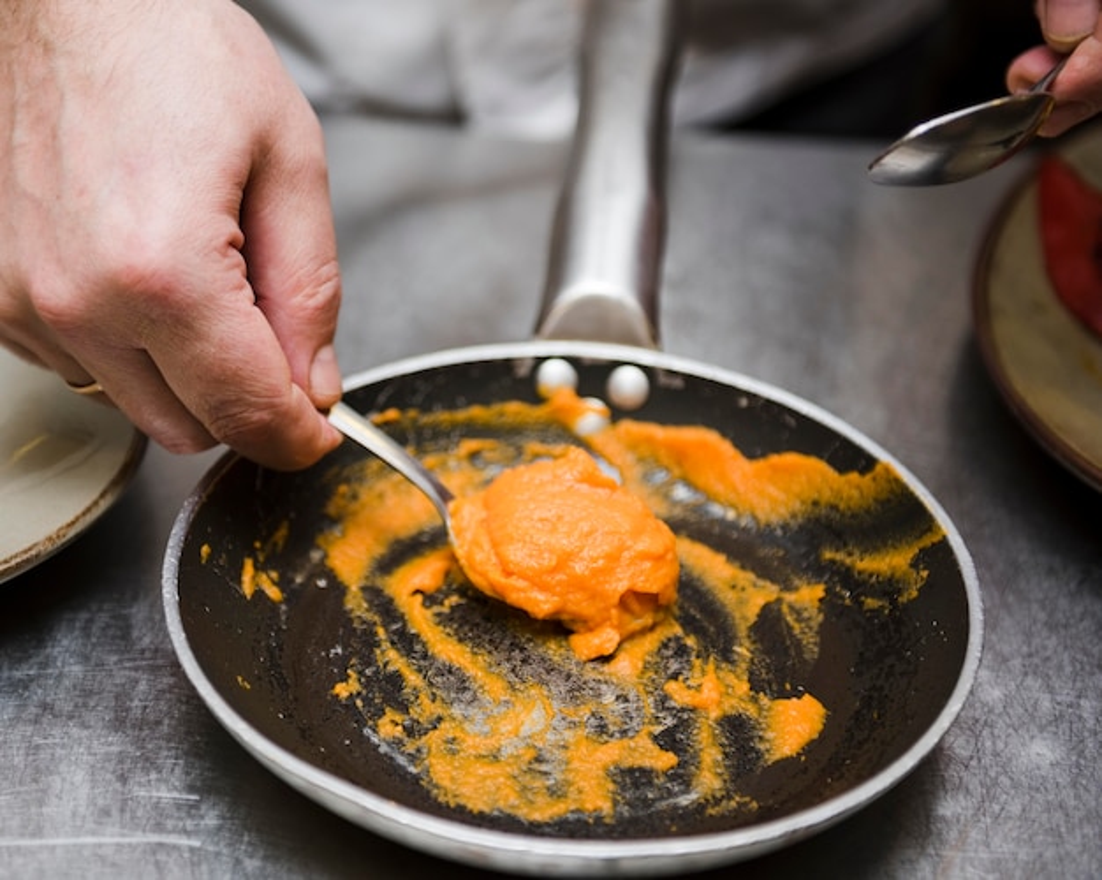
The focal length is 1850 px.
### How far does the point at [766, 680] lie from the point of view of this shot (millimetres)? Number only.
494

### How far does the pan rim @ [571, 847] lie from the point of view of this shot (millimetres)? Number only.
406

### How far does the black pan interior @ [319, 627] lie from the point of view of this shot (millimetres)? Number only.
504

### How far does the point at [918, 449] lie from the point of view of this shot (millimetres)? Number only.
594

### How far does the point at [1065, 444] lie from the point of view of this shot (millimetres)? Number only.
527

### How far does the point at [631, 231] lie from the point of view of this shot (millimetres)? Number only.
587

